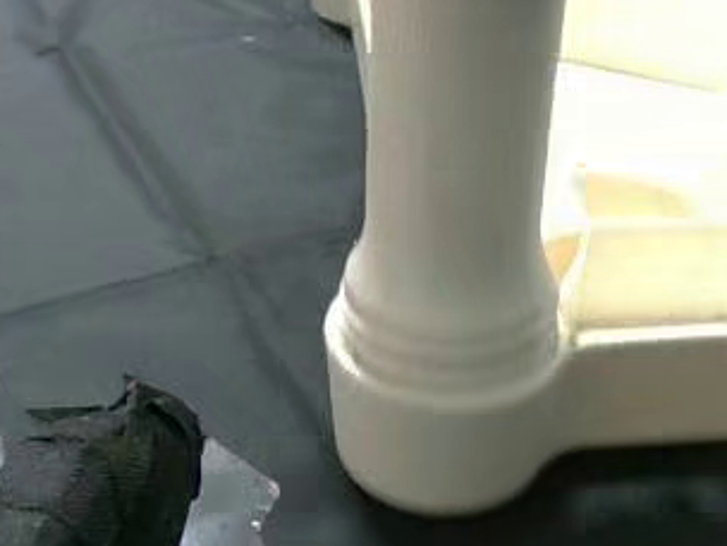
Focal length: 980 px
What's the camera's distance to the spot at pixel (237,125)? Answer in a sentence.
I'd estimate 0.393 m.
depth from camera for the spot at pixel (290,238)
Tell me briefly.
Around 0.326 m.
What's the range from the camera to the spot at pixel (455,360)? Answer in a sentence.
The depth is 0.204 m.
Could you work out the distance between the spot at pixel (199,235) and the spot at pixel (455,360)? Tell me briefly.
Somewhere around 0.146 m.
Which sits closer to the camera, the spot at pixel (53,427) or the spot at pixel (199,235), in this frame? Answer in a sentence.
The spot at pixel (53,427) is closer.
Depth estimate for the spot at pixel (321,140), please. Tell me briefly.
Depth: 0.384 m.
